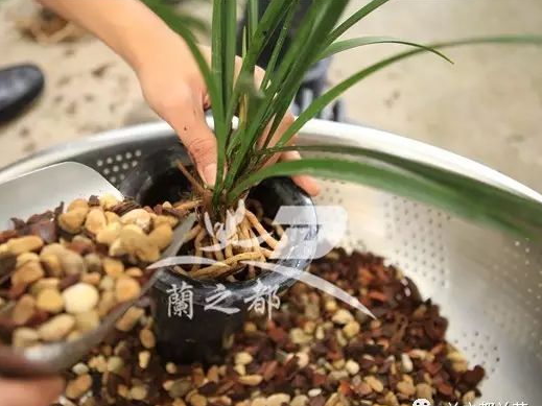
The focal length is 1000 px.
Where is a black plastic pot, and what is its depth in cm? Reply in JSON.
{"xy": [210, 321], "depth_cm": 70.7}
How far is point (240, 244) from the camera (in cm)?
66.9
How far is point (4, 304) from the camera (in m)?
0.535
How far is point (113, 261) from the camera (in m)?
0.554
